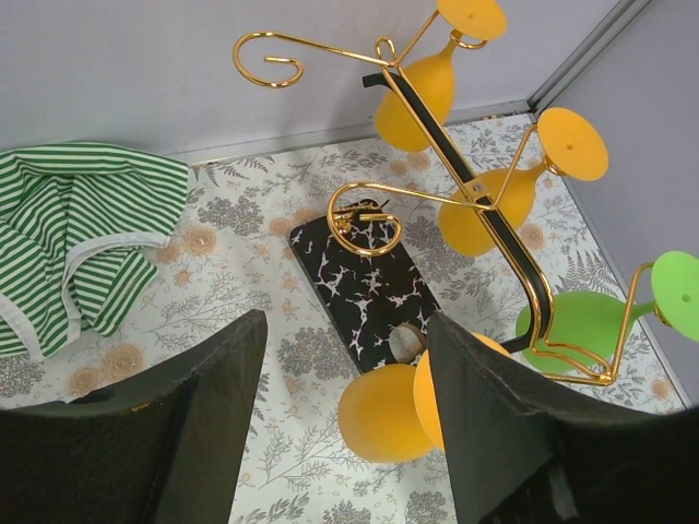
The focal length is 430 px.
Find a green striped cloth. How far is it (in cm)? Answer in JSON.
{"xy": [81, 202], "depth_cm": 50.6}
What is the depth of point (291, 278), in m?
0.562
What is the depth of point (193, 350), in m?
0.104
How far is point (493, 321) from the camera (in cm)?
61.6
